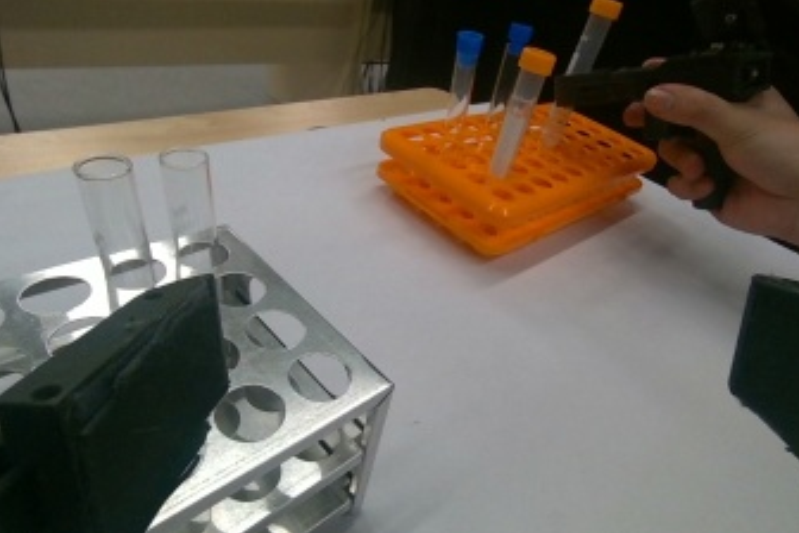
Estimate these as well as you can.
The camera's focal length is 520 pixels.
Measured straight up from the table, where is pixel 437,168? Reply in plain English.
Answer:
Its height is 4.6cm.
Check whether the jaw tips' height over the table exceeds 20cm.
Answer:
No.
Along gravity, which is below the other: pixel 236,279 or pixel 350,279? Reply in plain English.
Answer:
It's pixel 350,279.
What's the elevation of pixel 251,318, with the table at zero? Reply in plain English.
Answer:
Its height is 7.4cm.
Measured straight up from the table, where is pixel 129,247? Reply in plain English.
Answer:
It's 8.6cm up.
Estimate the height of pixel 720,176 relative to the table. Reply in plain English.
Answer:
It's 7.9cm up.
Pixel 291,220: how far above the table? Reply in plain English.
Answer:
It's 0.0cm up.
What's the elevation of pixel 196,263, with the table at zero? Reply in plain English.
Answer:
Its height is 7.5cm.
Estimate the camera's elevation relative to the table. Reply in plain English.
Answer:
It's 19.5cm up.
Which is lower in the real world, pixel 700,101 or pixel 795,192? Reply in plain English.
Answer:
Pixel 795,192 is lower.
